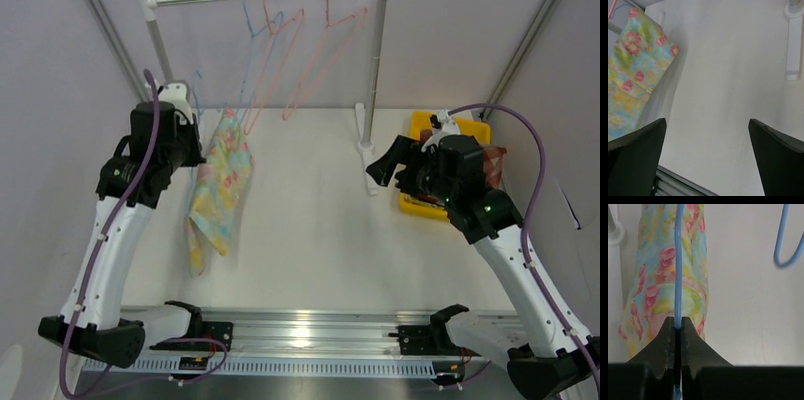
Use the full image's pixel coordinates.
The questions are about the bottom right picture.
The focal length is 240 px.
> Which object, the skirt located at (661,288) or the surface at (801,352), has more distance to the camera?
The surface at (801,352)
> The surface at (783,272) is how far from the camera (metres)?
0.510 m
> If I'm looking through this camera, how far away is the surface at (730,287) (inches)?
19.2 in
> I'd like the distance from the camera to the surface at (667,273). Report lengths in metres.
0.235 m
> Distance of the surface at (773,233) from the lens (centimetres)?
52.0 cm
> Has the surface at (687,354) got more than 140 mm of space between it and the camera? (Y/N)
N
